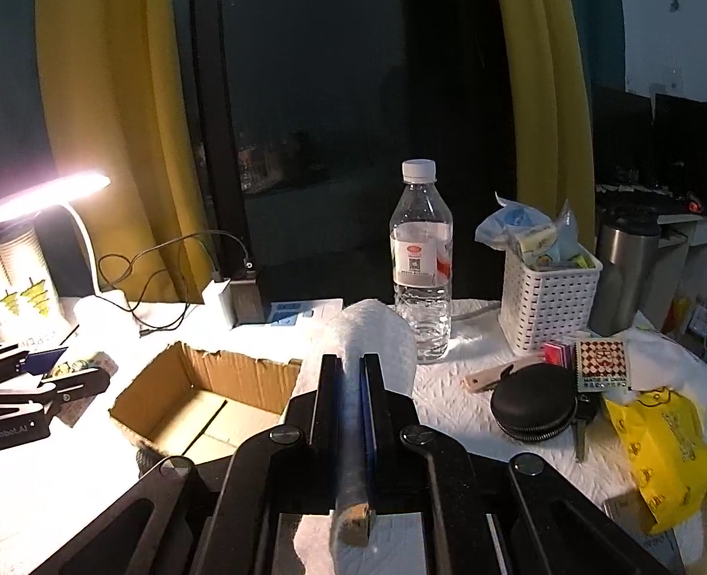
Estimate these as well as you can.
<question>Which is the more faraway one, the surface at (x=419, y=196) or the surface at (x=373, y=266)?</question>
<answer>the surface at (x=373, y=266)</answer>
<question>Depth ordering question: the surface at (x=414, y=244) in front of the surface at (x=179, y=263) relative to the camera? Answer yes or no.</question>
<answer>yes</answer>
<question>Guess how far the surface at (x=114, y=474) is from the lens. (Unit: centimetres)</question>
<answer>27.0 centimeters</answer>
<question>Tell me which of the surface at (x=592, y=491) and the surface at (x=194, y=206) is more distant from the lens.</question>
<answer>the surface at (x=194, y=206)</answer>
